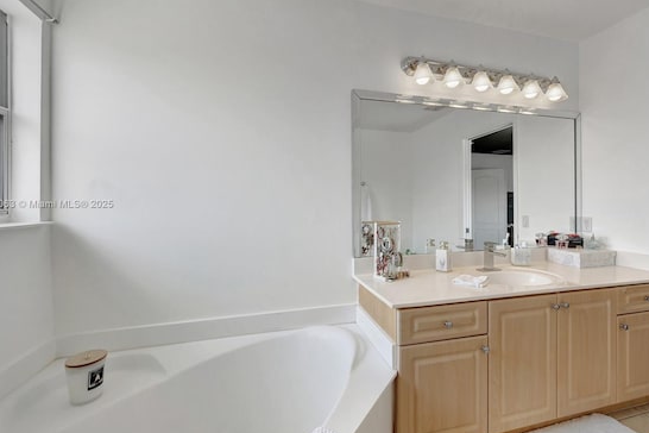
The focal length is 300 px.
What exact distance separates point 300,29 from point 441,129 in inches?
43.6

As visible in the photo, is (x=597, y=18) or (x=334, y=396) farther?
(x=597, y=18)

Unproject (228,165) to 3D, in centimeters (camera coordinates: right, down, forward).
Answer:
(-53, -29, 169)

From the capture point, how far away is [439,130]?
6.49ft

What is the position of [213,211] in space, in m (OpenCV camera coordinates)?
(-0.61, -0.03, 1.69)

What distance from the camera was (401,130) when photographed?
191cm

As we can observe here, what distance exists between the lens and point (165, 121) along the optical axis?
1.62 metres

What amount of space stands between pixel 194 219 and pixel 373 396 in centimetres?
123

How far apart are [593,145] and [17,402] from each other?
3.57 m

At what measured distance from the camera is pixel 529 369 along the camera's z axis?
1490 mm

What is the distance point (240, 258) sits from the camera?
1733 mm

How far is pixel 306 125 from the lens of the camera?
1.77 m

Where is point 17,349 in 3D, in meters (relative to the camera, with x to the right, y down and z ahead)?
(-1.28, 0.55, 1.35)

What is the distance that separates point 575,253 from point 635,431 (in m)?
0.98

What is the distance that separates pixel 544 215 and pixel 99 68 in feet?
9.87

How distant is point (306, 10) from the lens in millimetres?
1746

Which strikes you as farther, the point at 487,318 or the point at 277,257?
the point at 277,257

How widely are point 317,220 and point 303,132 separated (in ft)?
1.75

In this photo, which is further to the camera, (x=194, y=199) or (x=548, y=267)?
(x=548, y=267)

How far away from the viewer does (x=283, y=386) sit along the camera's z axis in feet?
5.32

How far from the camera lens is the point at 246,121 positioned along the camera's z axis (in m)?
1.70
